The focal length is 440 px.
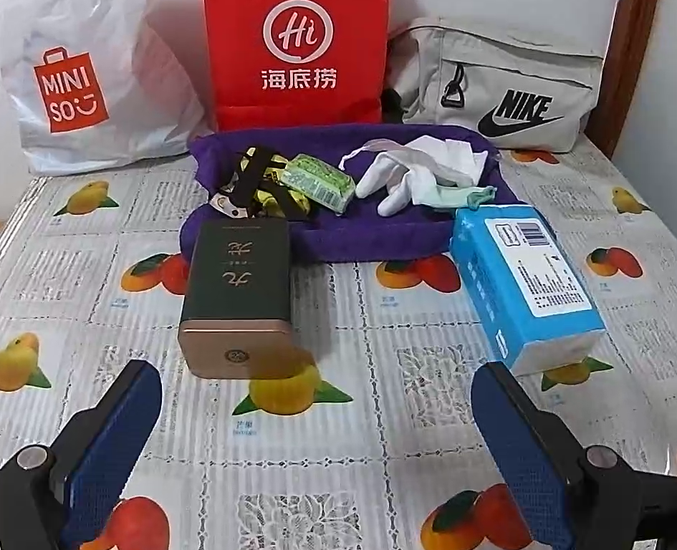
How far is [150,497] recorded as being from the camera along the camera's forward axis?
253 mm

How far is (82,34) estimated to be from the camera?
35.9cm

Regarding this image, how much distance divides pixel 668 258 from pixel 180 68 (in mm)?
687

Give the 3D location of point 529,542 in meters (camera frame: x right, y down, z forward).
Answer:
(0.135, 0.188, 0.245)

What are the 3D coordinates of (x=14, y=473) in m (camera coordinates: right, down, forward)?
(-0.060, 0.039, 0.060)

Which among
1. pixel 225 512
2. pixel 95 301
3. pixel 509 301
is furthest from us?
pixel 95 301

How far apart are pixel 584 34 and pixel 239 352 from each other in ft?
2.603

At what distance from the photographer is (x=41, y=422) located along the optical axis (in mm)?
275

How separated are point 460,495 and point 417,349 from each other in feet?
0.423

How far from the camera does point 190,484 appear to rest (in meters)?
0.265

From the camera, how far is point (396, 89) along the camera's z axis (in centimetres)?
57.1

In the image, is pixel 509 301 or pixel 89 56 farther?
pixel 89 56

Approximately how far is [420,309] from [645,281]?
294mm

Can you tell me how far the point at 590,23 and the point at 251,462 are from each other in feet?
2.814

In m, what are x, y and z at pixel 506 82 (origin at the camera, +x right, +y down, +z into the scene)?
(0.236, -0.262, 0.536)

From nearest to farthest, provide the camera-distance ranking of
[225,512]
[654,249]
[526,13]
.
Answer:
[225,512] → [654,249] → [526,13]

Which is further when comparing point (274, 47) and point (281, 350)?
point (274, 47)

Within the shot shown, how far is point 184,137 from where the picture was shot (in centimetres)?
52.2

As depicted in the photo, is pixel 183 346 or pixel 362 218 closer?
pixel 183 346

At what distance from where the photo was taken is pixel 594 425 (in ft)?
1.008

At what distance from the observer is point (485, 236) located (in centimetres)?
37.4

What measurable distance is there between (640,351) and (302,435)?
0.334m

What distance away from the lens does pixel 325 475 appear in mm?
280
